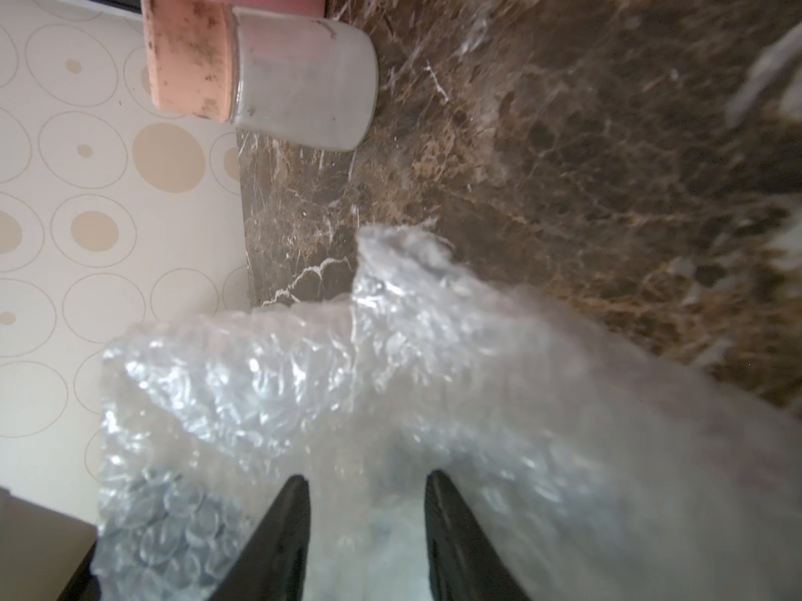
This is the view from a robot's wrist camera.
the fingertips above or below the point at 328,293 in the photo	below
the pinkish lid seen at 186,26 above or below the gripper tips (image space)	above
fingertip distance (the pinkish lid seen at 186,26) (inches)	7.5
